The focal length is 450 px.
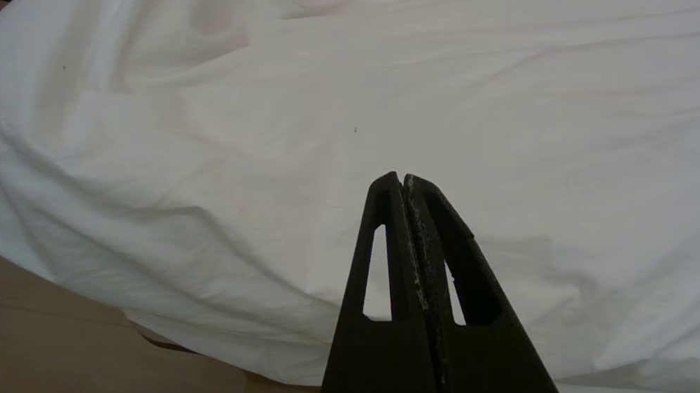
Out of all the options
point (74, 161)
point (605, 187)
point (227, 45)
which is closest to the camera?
point (74, 161)

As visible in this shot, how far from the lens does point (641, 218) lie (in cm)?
30.0

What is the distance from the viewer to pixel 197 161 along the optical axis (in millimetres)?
286

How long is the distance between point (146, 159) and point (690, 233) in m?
0.356

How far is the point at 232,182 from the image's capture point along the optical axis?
1.006ft

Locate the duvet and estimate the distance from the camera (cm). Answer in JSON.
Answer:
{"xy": [489, 93], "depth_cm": 34.9}

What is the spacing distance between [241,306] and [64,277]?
0.392ft

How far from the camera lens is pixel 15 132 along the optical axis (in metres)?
0.252

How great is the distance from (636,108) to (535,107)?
7.8cm

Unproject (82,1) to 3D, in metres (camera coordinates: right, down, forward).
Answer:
(-0.176, -0.129, 0.311)

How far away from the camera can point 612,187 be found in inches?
12.09

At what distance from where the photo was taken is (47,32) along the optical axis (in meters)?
0.290

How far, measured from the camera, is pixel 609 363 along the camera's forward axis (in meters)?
0.300

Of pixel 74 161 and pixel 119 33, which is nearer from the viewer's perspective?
pixel 74 161

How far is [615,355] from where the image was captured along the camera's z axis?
0.978ft

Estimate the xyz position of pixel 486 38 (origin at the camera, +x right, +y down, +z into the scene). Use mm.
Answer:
(122, -141, 399)

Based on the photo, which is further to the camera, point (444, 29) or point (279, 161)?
point (444, 29)

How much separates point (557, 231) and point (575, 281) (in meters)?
0.036
